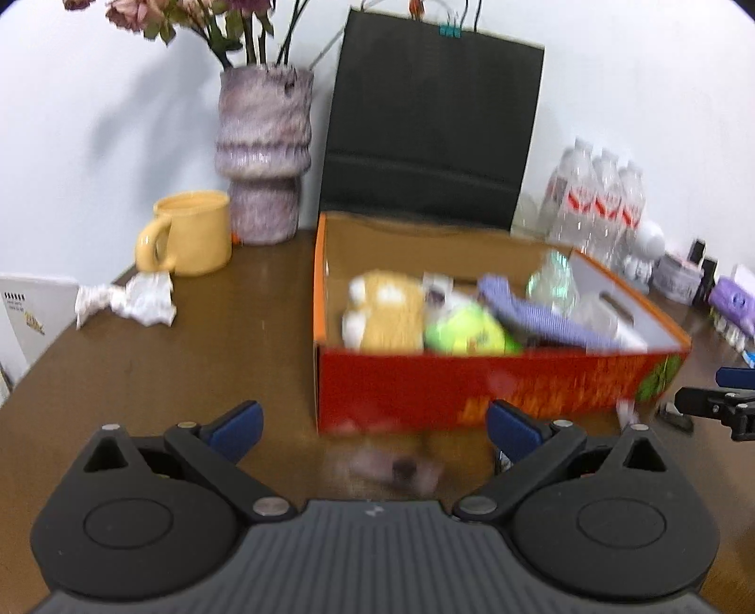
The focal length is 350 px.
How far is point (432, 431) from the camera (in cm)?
22.2
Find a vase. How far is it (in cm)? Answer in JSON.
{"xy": [265, 131], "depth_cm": 36.6}
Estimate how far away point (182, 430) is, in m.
0.085
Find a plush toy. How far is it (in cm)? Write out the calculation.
Position in the image: (383, 320)
Edges: (347, 311), (423, 313)
Size in the image = √((423 - 347)² + (313 - 311)²) = 76 px
True size ≈ 5.5 cm
Distance = focal length · true size / size in the image = 350 · 5.5 / 76 = 25.3 cm
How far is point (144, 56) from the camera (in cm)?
37.8
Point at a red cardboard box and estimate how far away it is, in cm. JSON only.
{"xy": [363, 393], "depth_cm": 18.7}
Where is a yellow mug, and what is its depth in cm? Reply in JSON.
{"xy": [187, 239], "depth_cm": 34.1}
